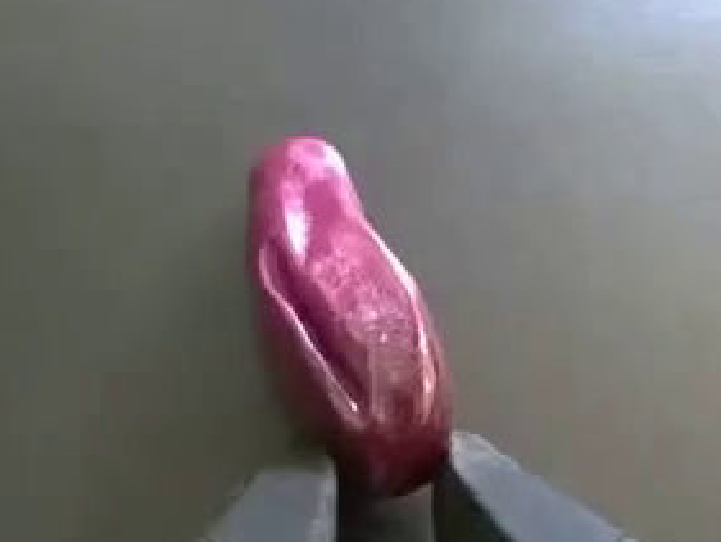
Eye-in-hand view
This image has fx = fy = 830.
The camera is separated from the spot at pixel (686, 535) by 4 inches.
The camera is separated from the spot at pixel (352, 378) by 4 inches.
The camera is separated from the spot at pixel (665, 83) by 6 inches.
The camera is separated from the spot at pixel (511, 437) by 5 inches.
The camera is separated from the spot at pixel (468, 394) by 5 inches.
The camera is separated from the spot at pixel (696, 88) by 6 inches.
